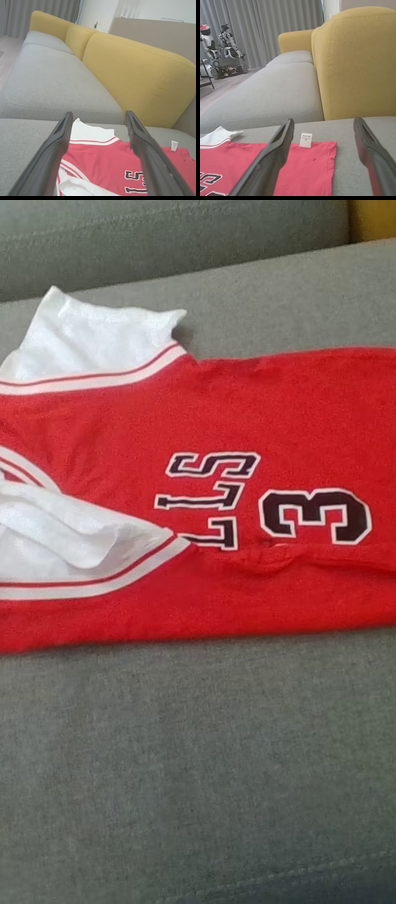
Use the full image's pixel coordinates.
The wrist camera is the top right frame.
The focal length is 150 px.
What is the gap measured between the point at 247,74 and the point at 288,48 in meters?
1.041

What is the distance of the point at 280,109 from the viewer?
637 millimetres

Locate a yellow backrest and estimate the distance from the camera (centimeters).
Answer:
[364,62], 45.2 centimeters

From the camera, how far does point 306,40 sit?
2.652 meters

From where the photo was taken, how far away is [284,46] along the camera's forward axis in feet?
9.263

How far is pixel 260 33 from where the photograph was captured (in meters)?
3.548

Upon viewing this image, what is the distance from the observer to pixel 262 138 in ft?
1.352

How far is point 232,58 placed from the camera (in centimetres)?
330.5

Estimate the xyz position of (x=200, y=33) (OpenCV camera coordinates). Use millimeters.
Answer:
(-1948, -1287, 3383)

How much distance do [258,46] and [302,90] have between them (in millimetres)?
3215

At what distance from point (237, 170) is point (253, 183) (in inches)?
11.12

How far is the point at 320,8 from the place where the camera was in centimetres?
325.3

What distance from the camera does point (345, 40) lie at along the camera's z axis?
444 millimetres

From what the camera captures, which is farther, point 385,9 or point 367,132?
point 385,9

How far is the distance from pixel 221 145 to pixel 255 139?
0.078 m

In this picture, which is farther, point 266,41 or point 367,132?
point 266,41

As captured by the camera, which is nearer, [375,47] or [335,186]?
[335,186]

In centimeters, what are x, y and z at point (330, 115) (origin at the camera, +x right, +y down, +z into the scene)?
(12.6, 6.8, 56.6)
